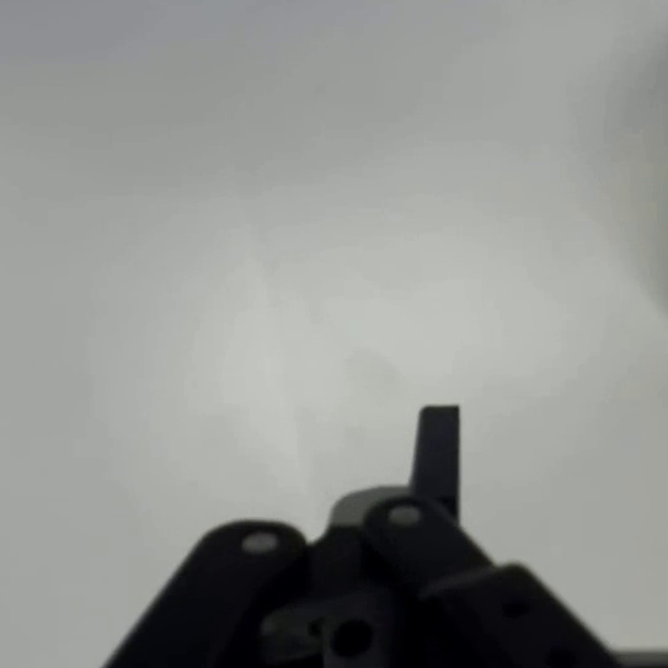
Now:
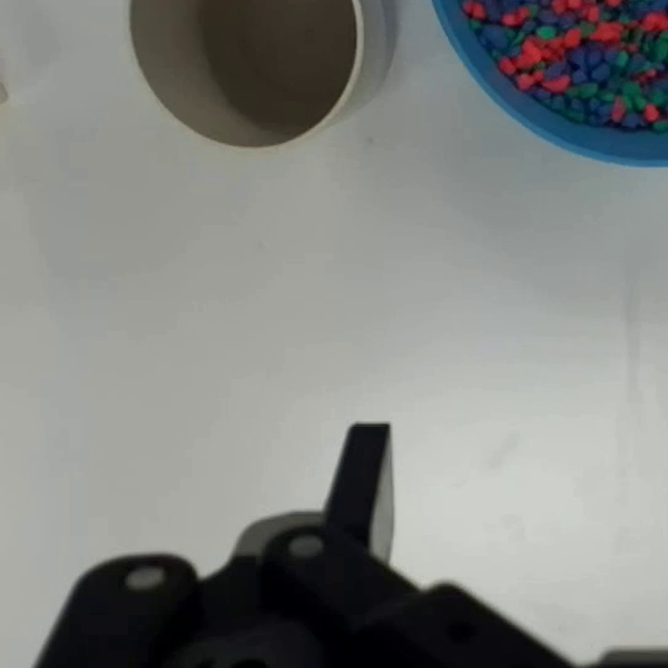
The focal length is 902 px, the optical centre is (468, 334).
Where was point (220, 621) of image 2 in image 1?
on the gripper
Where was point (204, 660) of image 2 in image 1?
on the gripper
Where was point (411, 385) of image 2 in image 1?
out of view
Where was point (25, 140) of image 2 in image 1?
out of view
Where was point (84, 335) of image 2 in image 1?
out of view
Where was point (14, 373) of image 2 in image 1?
out of view
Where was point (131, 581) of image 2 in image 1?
on the gripper
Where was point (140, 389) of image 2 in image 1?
out of view
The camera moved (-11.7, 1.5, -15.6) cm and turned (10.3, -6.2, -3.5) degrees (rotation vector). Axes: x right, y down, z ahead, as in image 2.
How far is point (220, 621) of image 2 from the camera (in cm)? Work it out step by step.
In image 1: it moves with the camera, so can't triangulate
Estimated depth ≈ 11.1 cm
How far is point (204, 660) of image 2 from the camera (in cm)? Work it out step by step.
In image 1: it moves with the camera, so can't triangulate
Estimated depth ≈ 11.0 cm
